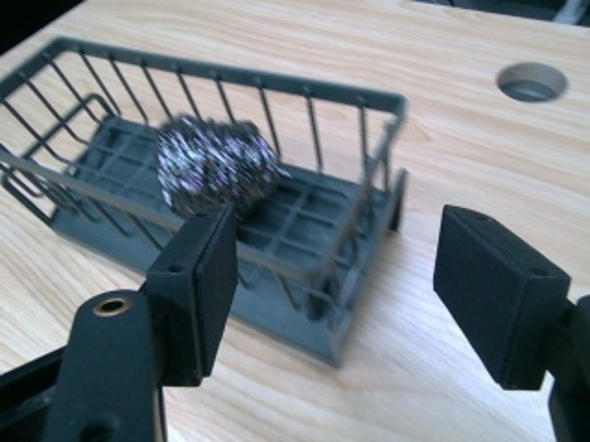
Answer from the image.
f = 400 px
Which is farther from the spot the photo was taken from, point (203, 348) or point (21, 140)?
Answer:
point (21, 140)
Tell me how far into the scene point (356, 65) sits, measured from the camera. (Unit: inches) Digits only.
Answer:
14
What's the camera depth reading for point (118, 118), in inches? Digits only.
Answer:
12
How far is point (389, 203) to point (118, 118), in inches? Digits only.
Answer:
8
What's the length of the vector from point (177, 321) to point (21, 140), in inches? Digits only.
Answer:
16
